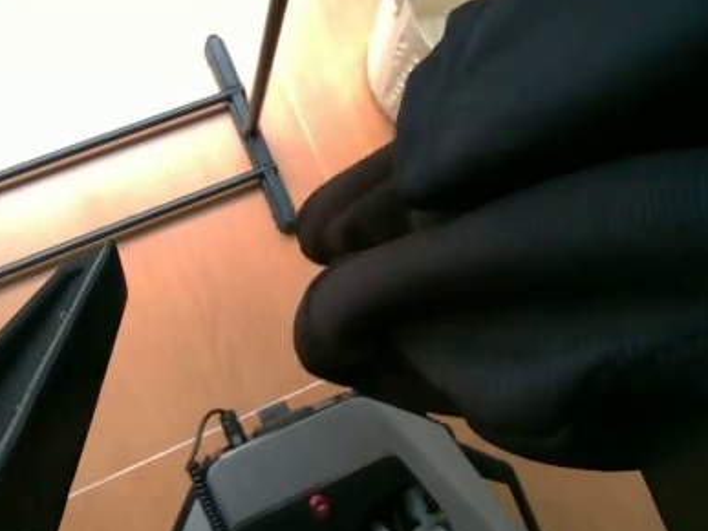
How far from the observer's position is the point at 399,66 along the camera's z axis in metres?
0.981

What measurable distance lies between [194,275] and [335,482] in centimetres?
45.6

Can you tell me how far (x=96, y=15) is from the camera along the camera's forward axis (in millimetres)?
1087

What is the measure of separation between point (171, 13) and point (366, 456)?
2.880 ft

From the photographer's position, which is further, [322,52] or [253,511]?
[322,52]

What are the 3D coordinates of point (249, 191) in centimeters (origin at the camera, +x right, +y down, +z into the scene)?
(-19.8, -14.0, 112.3)

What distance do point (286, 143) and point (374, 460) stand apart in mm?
594

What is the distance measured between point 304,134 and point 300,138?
0.034 ft

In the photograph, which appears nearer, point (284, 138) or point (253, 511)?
point (253, 511)

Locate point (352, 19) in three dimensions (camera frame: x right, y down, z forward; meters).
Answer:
(-0.007, -0.487, 1.204)

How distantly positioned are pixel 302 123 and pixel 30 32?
52.2 cm

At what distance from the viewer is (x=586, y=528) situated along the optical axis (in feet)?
4.051

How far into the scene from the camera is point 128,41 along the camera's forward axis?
1096 millimetres

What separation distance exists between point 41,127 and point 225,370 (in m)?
0.550

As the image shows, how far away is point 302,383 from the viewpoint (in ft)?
3.618

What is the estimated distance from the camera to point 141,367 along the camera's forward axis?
1040 mm

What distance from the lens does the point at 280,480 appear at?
33.03 inches

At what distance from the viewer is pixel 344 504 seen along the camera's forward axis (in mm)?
863

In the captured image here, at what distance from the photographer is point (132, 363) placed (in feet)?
3.403

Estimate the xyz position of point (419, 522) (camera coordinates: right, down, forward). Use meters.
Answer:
(0.109, 0.431, 1.001)
